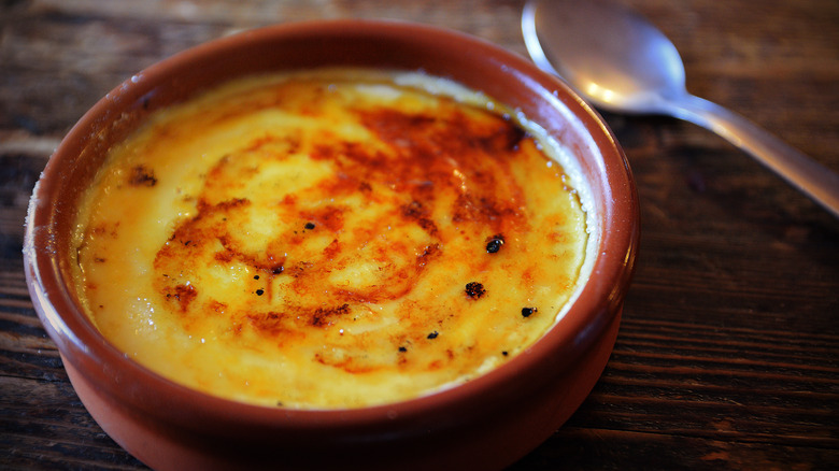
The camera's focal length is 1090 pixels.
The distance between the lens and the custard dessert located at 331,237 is 22 cm.
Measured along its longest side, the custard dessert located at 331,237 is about 10 cm.
